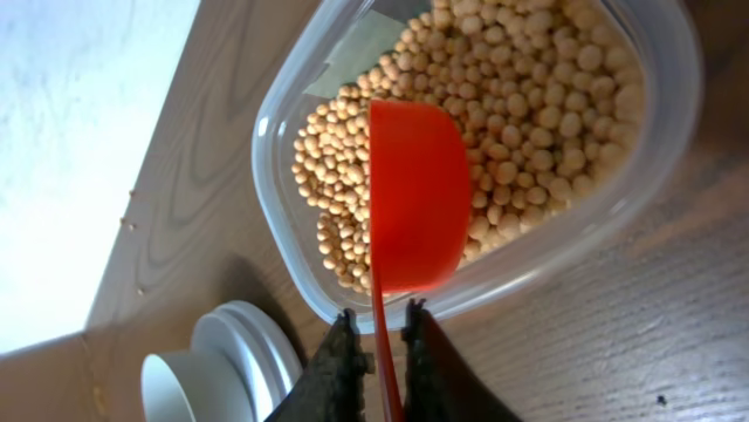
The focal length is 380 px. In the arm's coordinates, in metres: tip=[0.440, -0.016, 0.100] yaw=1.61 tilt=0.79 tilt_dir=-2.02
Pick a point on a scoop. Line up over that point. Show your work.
Scoop: pixel (419, 177)
Where the gripper would land: (457, 304)
Gap right in the picture ≈ -0.003 m
Gap up in the picture ≈ 0.042 m
Picture right, in the arm's axes = (cos(yaw), sin(yaw)) = (cos(1.61), sin(1.61)) = (-0.039, 0.999)
Picture up, in the arm's axes = (-sin(yaw), cos(yaw)) = (-0.999, -0.039)
Move = gap right × picture right + gap up × picture up = -0.003 × (-0.039, 0.999) + 0.042 × (-0.999, -0.039) = (-0.042, -0.005) m
New position = tip + move = (0.440, -0.016) + (-0.042, -0.005) = (0.398, -0.021) m
Length of the move = √((-0.042)² + (-0.005)²) = 0.042 m
Lined up already (within 0.02 m)? 0.042 ≥ 0.02, so no
